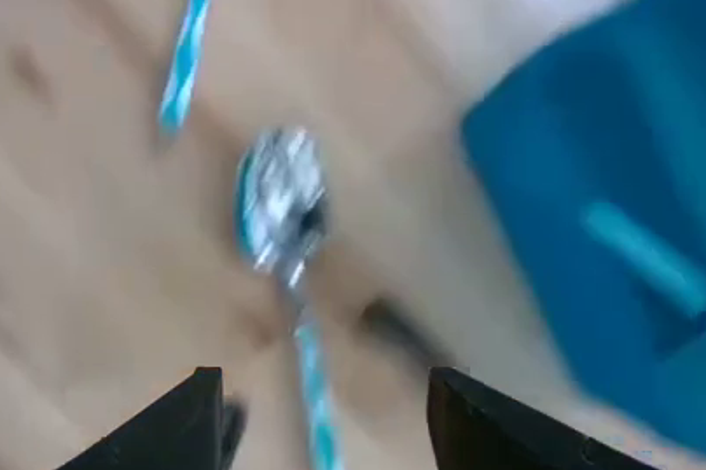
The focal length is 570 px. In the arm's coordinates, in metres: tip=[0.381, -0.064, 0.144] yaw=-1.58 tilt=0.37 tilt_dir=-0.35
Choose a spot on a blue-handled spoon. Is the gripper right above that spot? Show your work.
Blue-handled spoon: at (292, 287)
Spot straight below the gripper: (265, 338)
Offset right in the picture ≈ 0.012 m
Offset up in the picture ≈ 0.023 m
Picture right, in the arm's axes = (cos(yaw), sin(yaw)) = (cos(-1.58), sin(-1.58)) = (-0.009, -1.000)
Picture up, in the arm's axes = (-sin(yaw), cos(yaw)) = (1.000, -0.009)
Move = offset right × picture right + offset up × picture up = 0.012 × (-0.009, -1.000) + 0.023 × (1.000, -0.009) = (0.023, -0.012) m
New position = tip + move = (0.381, -0.064) + (0.023, -0.012) = (0.404, -0.076) m
Length of the move = √(0.023² + (-0.012)²) = 0.026 m
Lined up (within 0.02 m)? 0.026 ≥ 0.02, so no
